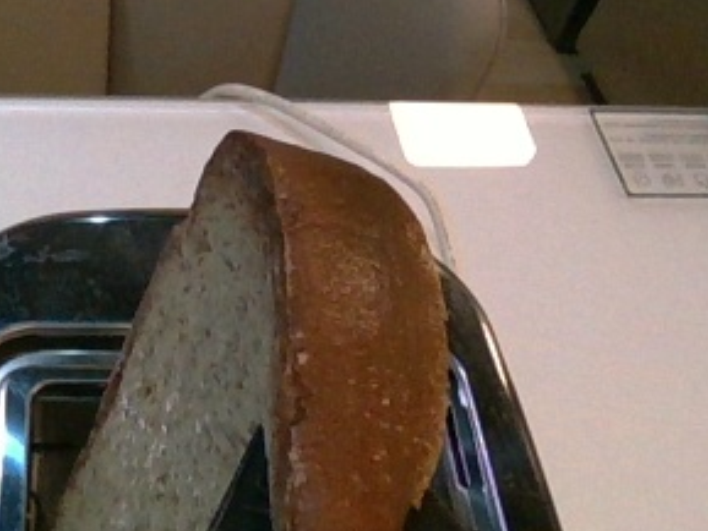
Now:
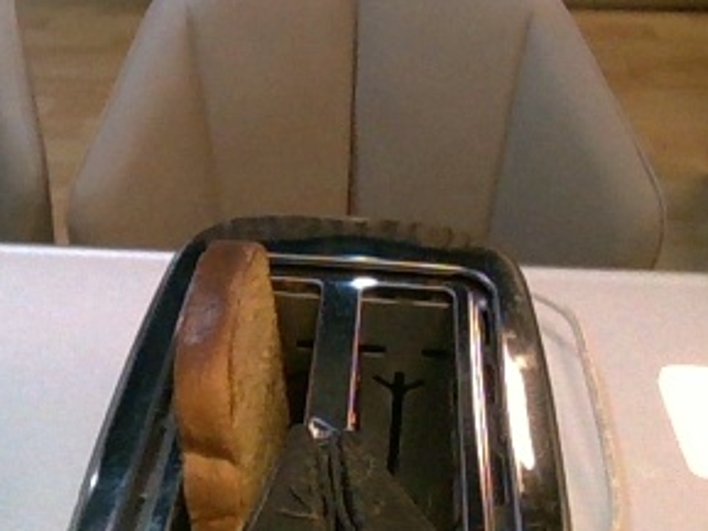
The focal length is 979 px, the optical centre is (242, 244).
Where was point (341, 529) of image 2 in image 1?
on the gripper
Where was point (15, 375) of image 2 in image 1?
out of view
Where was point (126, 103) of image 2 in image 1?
out of view
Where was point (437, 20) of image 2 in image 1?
out of view
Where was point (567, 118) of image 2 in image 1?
out of view
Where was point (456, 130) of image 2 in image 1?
out of view
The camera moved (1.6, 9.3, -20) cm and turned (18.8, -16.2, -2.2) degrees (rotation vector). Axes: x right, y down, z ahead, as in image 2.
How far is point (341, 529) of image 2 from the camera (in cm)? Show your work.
In image 1: it moves with the camera, so can't triangulate
Depth ~ 8.3 cm
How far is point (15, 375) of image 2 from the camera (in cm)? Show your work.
In image 1: out of view, so can't triangulate
Depth ~ 65.2 cm
